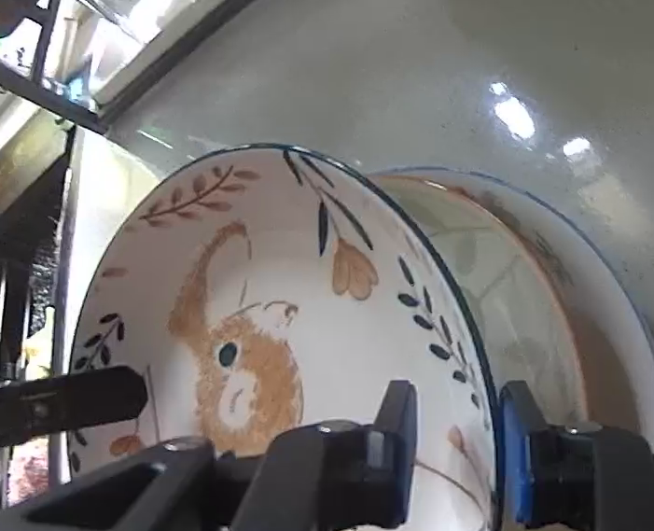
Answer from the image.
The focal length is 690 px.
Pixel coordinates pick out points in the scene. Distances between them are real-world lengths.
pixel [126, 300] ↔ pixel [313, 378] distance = 7.8 centimeters
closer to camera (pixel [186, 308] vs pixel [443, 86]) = pixel [186, 308]
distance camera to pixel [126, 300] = 23.2 centimeters
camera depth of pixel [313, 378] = 19.5 centimeters
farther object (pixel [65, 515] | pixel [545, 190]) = pixel [545, 190]
